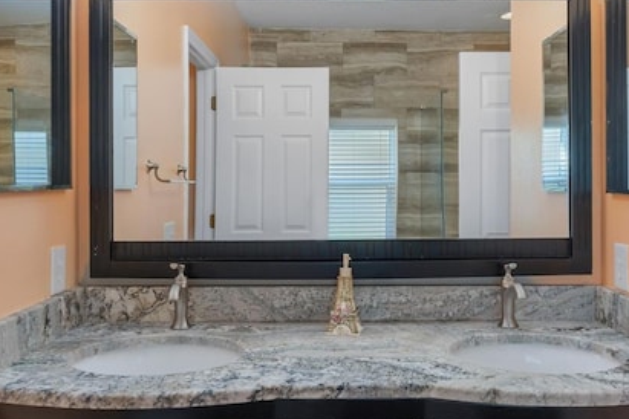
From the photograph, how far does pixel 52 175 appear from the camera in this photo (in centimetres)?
159

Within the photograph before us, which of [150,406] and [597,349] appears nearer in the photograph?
[150,406]

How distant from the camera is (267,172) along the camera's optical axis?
173cm

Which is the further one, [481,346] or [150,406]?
[481,346]

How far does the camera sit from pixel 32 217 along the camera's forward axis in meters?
1.53

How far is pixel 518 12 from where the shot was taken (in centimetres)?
171

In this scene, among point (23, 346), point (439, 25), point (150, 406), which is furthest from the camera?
point (439, 25)

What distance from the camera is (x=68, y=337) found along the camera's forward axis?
1620 mm

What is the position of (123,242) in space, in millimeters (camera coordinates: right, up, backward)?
(-570, -97, -1763)

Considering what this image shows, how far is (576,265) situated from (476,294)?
316 millimetres

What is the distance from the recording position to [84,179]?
69.3 inches

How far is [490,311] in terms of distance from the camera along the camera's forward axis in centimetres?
173

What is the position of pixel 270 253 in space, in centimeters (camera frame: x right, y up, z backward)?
(-13, -13, -174)

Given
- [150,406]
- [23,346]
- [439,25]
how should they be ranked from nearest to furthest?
[150,406], [23,346], [439,25]

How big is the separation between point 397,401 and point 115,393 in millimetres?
583

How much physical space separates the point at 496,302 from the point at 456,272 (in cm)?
15

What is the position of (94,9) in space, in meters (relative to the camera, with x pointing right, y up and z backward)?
(-0.65, 0.59, -1.73)

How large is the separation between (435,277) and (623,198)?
1.91 feet

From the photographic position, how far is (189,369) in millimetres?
1596

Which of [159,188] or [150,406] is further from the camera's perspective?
[159,188]

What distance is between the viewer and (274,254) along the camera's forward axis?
1.74 metres

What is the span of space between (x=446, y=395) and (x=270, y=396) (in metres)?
0.37

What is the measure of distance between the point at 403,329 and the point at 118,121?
3.41ft
